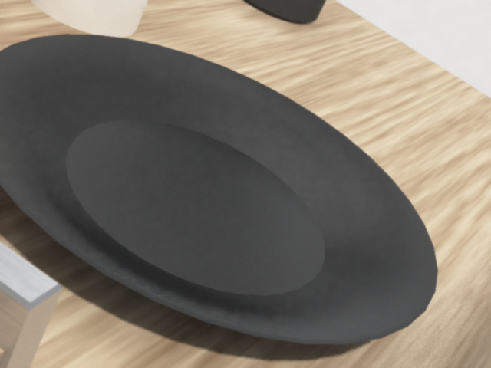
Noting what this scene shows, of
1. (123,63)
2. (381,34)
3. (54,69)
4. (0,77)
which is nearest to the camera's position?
(0,77)

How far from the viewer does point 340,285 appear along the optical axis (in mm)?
401

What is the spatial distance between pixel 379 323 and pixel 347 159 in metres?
0.14

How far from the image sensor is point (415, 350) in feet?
1.31

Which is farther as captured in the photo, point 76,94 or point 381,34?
point 381,34

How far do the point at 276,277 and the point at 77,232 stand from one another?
0.10 m

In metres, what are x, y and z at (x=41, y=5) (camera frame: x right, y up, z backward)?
(-0.119, 0.104, -0.526)

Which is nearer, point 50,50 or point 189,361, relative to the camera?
point 189,361

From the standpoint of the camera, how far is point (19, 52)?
1.382ft

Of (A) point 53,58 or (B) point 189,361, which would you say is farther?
(A) point 53,58

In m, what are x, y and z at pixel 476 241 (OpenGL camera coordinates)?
(0.132, -0.033, -0.516)

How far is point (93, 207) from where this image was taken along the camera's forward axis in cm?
37.8

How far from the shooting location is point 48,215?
13.21 inches

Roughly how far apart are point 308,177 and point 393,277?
0.09 meters

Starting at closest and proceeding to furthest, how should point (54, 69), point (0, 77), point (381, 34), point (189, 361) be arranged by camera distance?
point (189, 361)
point (0, 77)
point (54, 69)
point (381, 34)

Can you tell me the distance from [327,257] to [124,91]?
13.6cm

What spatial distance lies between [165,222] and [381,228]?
0.12 metres

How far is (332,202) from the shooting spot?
0.46 metres

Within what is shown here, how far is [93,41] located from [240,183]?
0.11 m

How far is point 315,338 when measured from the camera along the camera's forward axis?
332 mm

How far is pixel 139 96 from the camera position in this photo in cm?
46.8

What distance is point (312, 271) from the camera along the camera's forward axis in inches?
16.10

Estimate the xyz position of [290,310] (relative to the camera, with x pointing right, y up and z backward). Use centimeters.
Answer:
(1.8, -5.2, -36.7)
